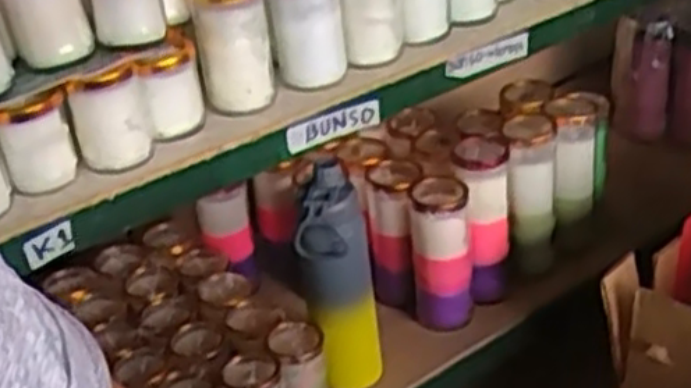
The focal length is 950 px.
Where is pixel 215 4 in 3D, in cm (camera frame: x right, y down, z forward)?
(-11.7, -17.0, 84.8)

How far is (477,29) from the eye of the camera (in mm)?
1025

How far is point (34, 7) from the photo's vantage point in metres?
0.780

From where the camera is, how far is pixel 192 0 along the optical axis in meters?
0.856

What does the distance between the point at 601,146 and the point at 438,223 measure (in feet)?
0.945

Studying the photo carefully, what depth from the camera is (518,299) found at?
1.256 meters

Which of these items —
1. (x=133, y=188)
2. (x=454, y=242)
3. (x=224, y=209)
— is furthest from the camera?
(x=224, y=209)

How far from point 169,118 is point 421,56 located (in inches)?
10.40

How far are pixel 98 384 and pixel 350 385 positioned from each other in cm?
85.9

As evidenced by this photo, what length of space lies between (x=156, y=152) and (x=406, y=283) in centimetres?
51.1

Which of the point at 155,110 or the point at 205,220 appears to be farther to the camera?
the point at 205,220

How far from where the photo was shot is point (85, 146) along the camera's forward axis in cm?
78.9

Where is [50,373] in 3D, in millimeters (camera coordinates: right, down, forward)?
(-85, 52, 273)

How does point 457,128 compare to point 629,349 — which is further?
point 457,128

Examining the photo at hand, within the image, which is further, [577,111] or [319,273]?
[577,111]

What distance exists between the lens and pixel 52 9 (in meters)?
0.782

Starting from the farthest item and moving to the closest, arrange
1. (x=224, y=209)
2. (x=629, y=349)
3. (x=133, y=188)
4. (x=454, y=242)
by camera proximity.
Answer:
1. (x=224, y=209)
2. (x=454, y=242)
3. (x=629, y=349)
4. (x=133, y=188)

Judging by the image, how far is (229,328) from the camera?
1113mm

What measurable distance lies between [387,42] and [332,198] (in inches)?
7.82

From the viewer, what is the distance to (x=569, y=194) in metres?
1.311

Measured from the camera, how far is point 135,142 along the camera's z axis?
0.800 m

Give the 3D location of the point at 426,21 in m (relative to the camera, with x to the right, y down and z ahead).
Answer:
(0.086, -0.182, 1.004)

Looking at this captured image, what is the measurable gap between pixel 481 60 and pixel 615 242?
395 mm
